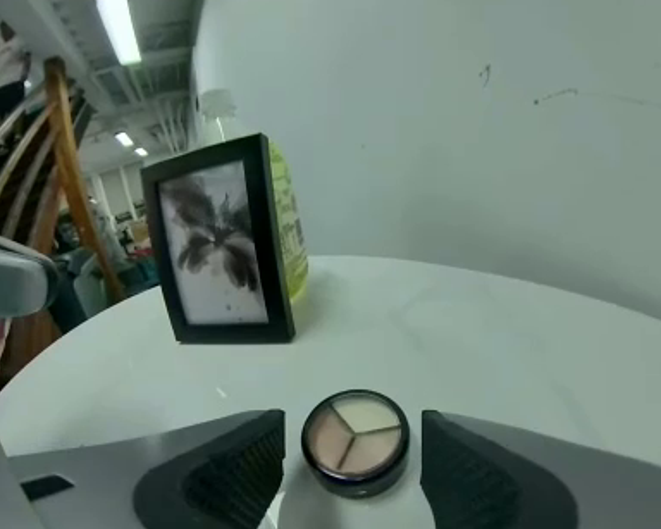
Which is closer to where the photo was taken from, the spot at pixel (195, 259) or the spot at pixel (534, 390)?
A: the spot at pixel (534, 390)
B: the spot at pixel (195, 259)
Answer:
A
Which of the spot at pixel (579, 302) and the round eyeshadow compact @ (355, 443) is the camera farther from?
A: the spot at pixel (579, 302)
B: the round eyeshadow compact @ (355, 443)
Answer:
A
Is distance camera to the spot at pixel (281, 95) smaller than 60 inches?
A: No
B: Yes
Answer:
B
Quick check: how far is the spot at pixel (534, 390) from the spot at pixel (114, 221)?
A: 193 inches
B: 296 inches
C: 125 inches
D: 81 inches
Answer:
A
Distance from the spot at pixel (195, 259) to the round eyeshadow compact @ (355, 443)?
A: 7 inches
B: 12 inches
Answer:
A
